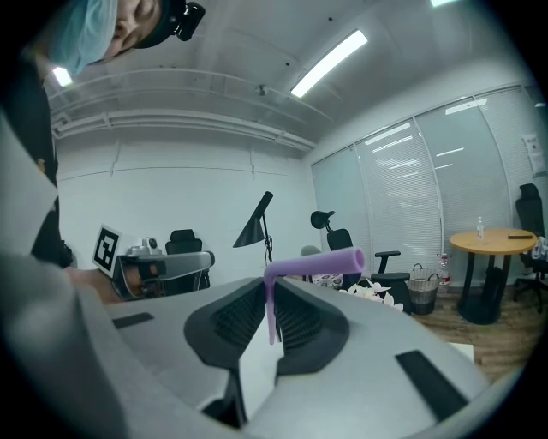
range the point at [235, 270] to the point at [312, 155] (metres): 2.9
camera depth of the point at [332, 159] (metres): 2.4
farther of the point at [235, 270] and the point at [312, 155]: point at [312, 155]
